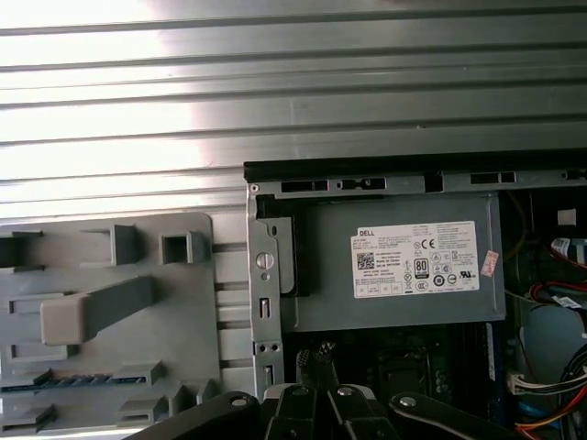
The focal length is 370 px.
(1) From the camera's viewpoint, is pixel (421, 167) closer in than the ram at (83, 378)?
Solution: Yes.
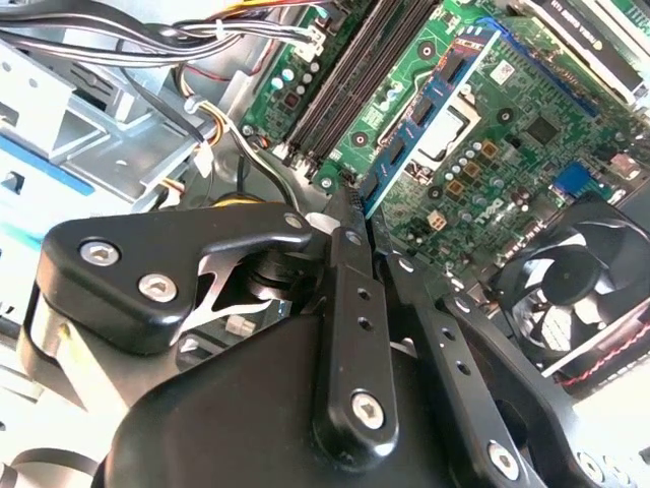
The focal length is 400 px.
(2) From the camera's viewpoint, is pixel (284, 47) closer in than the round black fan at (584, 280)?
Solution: No.
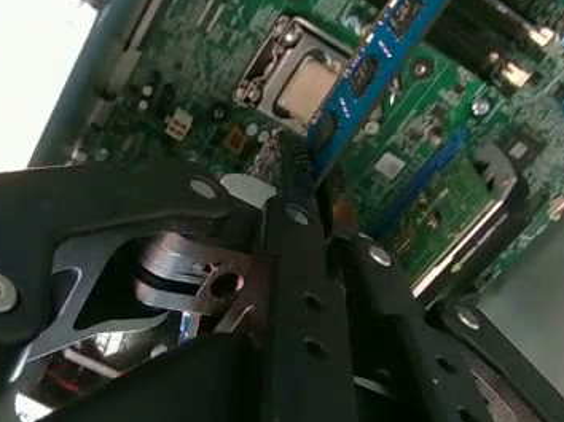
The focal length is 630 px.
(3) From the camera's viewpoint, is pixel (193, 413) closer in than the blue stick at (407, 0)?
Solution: Yes.
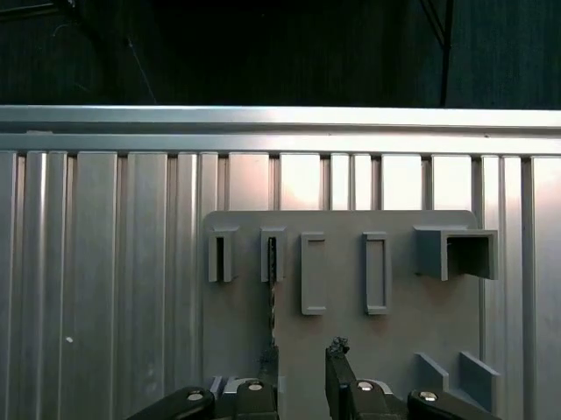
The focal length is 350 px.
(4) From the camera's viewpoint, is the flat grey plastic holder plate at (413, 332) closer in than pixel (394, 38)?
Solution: Yes.
